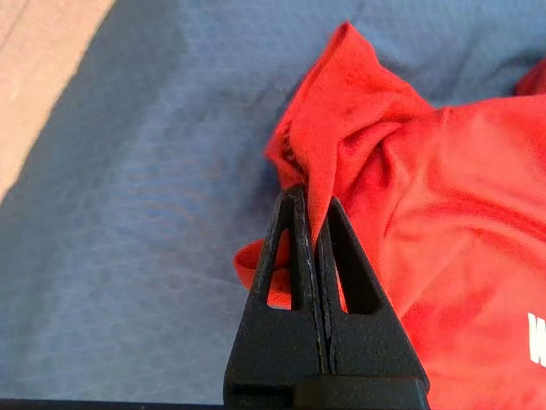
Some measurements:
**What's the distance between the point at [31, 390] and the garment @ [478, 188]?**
20.7 cm.

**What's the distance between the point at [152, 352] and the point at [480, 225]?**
16.0 cm.

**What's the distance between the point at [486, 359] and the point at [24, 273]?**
21.1 cm.

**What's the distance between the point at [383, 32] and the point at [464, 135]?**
6.8 cm.

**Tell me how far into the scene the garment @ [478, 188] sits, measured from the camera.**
17.6 cm.

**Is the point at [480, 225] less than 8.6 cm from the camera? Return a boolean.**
False

